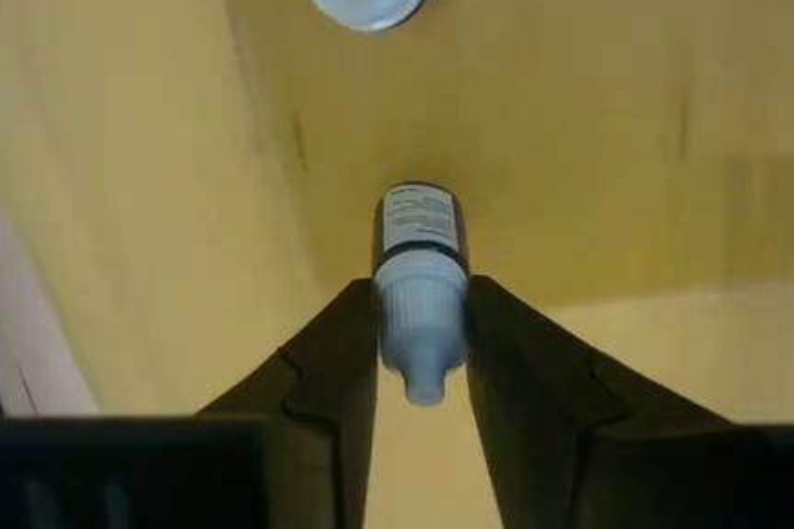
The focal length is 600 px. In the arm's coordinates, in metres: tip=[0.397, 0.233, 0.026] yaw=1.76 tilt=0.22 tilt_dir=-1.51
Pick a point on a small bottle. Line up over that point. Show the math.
Small bottle: at (419, 290)
Spot straight below the gripper: (426, 308)
Gap right in the image ≈ 0.001 m
Gap up in the image ≈ 0.008 m
Image right, in the arm's axes = (cos(yaw), sin(yaw)) = (cos(1.76), sin(1.76)) = (-0.188, 0.982)
Image up, in the arm's axes = (-sin(yaw), cos(yaw)) = (-0.982, -0.188)
Move = gap right × image right + gap up × image up = 0.001 × (-0.188, 0.982) + 0.008 × (-0.982, -0.188) = (-0.008, -0.001) m
Goal = tip + move = (0.397, 0.233) + (-0.008, -0.001) = (0.389, 0.232) m
Distance to move = √((-0.008)² + (-0.001)²) = 0.008 m
Lined up to begin with (within 0.02 m)? 0.008 < 0.02, so yes
